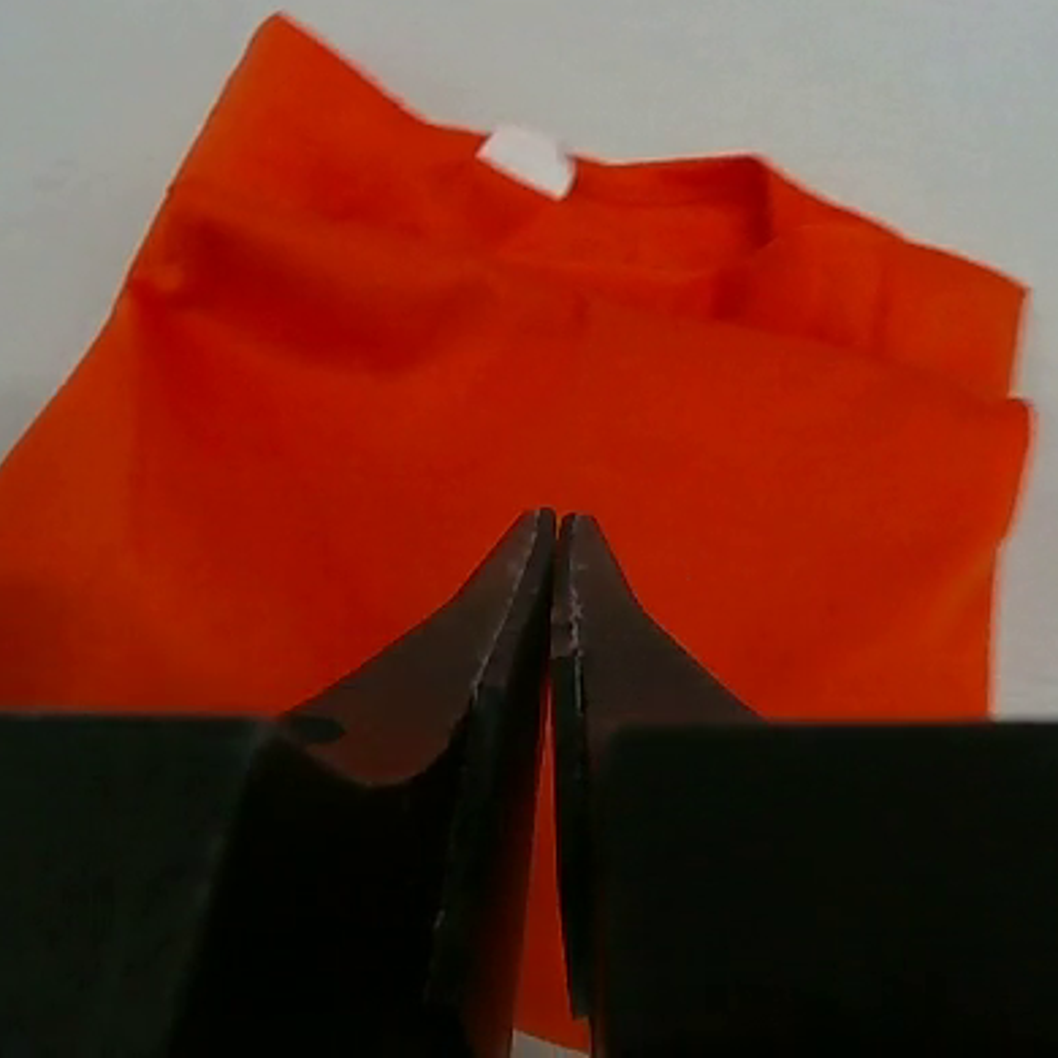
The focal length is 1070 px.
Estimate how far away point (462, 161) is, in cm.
29.0
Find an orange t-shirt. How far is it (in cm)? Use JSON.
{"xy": [367, 351], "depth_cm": 25.7}
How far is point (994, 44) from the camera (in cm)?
33.1
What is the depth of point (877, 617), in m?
0.241
